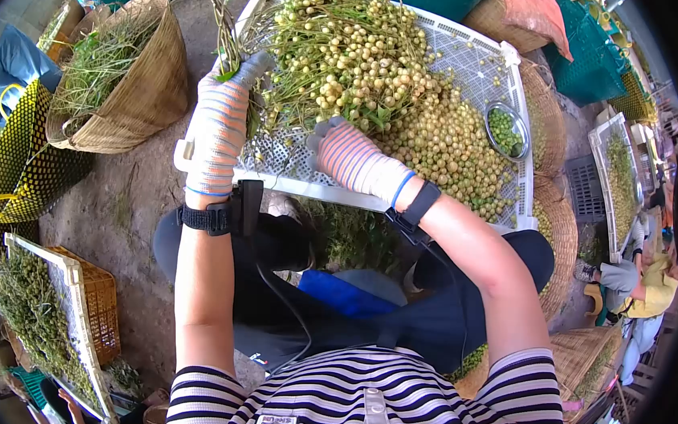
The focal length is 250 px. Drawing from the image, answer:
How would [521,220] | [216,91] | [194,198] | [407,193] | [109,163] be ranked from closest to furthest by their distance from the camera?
[216,91], [194,198], [407,193], [521,220], [109,163]

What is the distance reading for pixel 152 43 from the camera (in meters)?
0.379

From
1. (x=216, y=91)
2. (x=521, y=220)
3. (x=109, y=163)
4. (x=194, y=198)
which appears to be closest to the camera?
(x=216, y=91)

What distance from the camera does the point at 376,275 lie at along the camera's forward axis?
57.8 cm

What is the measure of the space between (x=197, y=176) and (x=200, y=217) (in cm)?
4.2

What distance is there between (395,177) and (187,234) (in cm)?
27.0

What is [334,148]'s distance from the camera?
0.342m

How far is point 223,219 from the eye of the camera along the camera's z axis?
23.3 cm

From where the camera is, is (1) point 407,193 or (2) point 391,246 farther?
(2) point 391,246

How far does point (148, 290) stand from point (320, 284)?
67.8 centimetres

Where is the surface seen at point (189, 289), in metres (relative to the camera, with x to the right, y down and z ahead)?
(-0.164, 0.087, 0.228)

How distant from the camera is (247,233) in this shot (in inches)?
11.06

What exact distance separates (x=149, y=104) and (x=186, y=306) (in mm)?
633

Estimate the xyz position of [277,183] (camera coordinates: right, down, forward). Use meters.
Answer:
(-0.108, -0.050, 0.424)

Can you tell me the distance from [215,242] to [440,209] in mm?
270

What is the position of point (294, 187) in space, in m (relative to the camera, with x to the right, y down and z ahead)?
(-0.075, -0.042, 0.415)

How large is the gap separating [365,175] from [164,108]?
27.67 inches

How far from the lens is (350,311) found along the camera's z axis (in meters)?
0.530

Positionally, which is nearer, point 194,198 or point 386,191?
point 194,198

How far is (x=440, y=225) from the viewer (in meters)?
0.296

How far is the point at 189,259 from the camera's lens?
9.00 inches

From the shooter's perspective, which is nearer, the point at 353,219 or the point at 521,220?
the point at 521,220

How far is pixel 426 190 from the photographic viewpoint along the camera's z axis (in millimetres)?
304
